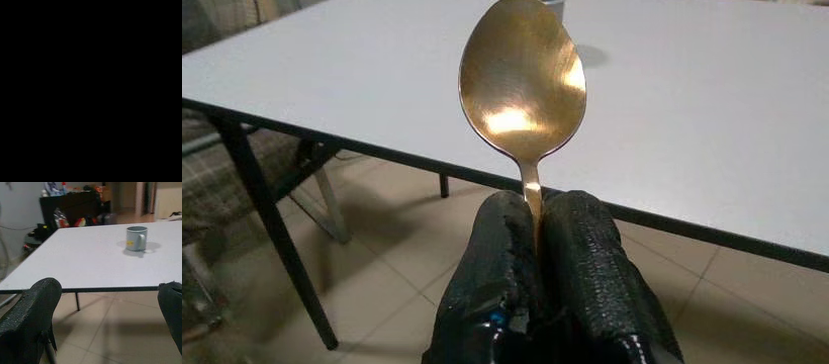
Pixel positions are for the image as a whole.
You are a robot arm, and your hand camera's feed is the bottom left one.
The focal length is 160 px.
Relative to the camera, is the spot at x=30, y=270 farther off than the spot at x=12, y=310? yes
How far do you reckon the spot at x=181, y=332 is from the mug near x=137, y=238 in cm? Round it. approximately 45 centimeters
what is distance of the mug near x=137, y=238 to the camera
(in cm) Round it. approximately 49 centimeters
Distance, the spot at x=30, y=270 to the spot at x=98, y=325 in cm? Round it. approximately 65 centimeters
Find the real distance, not the image one, between the spot at x=159, y=293 and the spot at x=91, y=282. (in cm) Round it. approximately 31 centimeters
Which one's further back, the spot at x=57, y=287 or the spot at x=91, y=282? the spot at x=91, y=282
Tell me which of the spot at x=98, y=325 and the spot at x=159, y=293 is more distant from the lens. the spot at x=98, y=325
